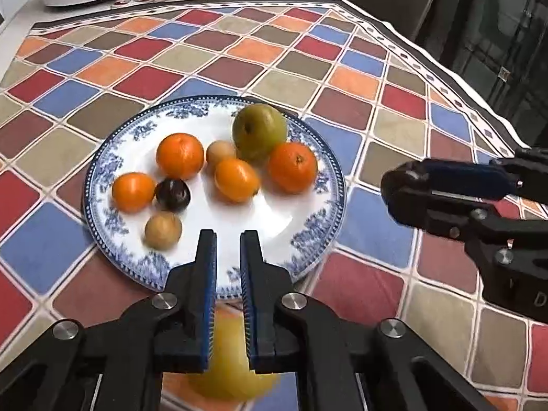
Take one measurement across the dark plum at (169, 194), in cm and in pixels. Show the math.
Physical size ≈ 2.7 cm
Edges: (154, 192), (190, 198)
Apparent size = √((190 − 154)² + (198 − 192)²) = 36 px
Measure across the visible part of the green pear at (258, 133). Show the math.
Physical size ≈ 4.4 cm
Edges: (234, 120), (279, 145)
Apparent size = √((279 − 234)² + (145 − 120)²) = 51 px
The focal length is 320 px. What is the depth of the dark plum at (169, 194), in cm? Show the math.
Distance = focal length × physical size / apparent size = 320 × 2.7 / 36 = 24.0 cm
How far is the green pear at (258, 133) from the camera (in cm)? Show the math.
Distance = focal length × physical size / apparent size = 320 × 4.4 / 51 = 27.6 cm
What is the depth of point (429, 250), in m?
0.227
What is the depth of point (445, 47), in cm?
121.7
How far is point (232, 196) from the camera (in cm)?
24.5
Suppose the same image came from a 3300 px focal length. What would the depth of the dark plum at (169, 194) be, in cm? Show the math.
Distance = focal length × physical size / apparent size = 3300 × 2.7 / 36 = 247.5 cm
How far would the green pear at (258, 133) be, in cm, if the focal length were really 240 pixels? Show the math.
Distance = focal length × physical size / apparent size = 240 × 4.4 / 51 = 20.7 cm
